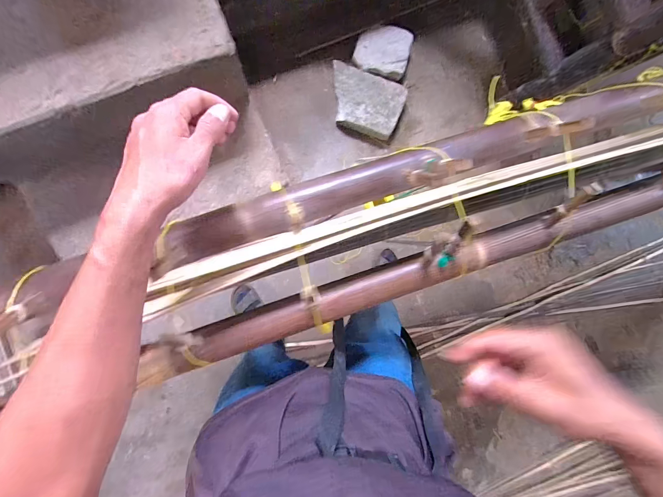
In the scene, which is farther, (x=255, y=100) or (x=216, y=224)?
(x=255, y=100)

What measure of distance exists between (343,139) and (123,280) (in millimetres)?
1112

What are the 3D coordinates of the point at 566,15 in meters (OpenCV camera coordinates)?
(0.600, -0.597, 0.826)

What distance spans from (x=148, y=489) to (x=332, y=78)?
1655mm

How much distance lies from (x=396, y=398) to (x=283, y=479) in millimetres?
189

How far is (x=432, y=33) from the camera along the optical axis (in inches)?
47.82

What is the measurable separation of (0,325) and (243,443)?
265 mm

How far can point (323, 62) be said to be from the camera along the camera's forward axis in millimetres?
1184

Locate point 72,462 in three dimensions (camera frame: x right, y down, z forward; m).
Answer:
(-0.169, 0.140, 0.211)

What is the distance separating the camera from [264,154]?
3.322 ft

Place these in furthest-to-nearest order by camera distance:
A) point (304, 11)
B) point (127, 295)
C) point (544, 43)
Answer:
point (304, 11), point (544, 43), point (127, 295)

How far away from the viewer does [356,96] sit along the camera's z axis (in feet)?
3.85

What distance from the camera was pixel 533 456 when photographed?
4.258 feet

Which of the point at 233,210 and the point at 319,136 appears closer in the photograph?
the point at 233,210

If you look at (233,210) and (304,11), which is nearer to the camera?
(233,210)

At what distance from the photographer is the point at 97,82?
72.4 cm

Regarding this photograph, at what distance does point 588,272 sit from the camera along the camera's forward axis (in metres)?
1.36

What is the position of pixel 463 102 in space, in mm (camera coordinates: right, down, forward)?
(534, -592, 1311)

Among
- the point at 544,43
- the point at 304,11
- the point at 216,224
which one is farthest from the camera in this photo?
the point at 304,11

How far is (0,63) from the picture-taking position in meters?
0.66

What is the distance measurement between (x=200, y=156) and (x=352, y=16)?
110.8 centimetres

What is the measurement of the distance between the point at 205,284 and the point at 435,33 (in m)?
1.29

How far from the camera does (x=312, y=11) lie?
108.1cm
